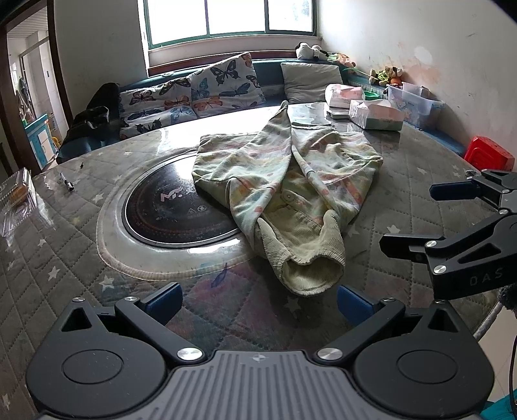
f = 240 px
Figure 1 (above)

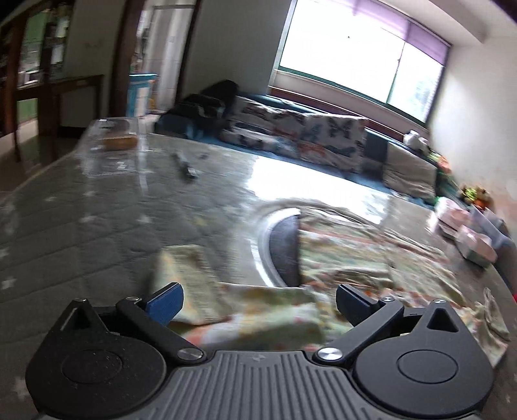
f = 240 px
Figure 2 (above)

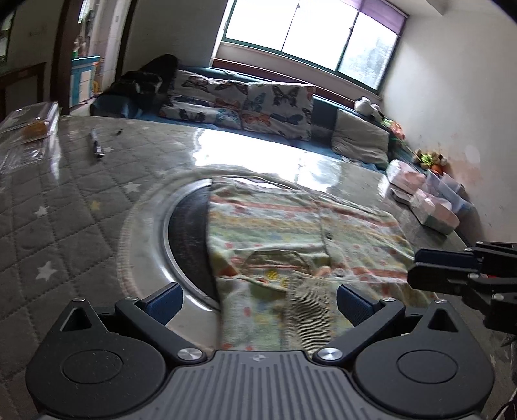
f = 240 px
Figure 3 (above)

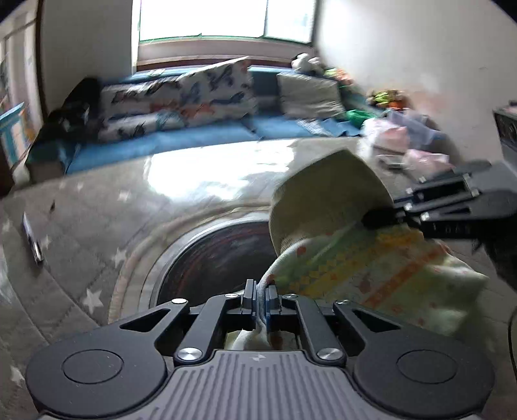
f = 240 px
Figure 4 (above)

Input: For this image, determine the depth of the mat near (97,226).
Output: Along the camera's viewing axis, the mat near (97,226) is 256 mm out.
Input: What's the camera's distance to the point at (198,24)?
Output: In camera coordinates, the point at (198,24) has a depth of 1819 mm.
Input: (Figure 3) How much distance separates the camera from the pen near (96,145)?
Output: The camera sees the pen near (96,145) at a depth of 324 mm.
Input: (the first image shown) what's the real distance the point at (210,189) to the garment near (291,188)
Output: The distance from the point at (210,189) to the garment near (291,188) is 109 mm.
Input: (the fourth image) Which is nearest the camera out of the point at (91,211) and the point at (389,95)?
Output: Measured from the camera, the closer of the point at (91,211) and the point at (389,95) is the point at (91,211).
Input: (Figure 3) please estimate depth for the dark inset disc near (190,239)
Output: The dark inset disc near (190,239) sits 253 mm from the camera.
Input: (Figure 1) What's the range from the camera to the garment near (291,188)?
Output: The camera sees the garment near (291,188) at a depth of 304 mm.
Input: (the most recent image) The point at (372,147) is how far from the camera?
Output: The estimated depth of the point at (372,147) from the camera is 554 mm.
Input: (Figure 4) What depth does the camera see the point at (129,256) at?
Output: The point at (129,256) lies at roughly 230 mm from the camera.
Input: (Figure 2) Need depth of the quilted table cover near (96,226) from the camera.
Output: The camera depth at the quilted table cover near (96,226) is 265 mm.
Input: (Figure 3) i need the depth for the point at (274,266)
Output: The distance from the camera to the point at (274,266) is 250 mm.
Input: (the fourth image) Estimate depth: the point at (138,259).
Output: The distance from the camera to the point at (138,259) is 229 mm.
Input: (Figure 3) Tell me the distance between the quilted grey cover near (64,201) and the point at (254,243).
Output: The direct distance between the quilted grey cover near (64,201) and the point at (254,243) works out to 250 mm.
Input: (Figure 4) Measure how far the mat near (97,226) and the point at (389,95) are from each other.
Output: The distance of the mat near (97,226) from the point at (389,95) is about 2248 mm.
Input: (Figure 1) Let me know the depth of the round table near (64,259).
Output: As far as I can tell, the round table near (64,259) is 244 mm from the camera.
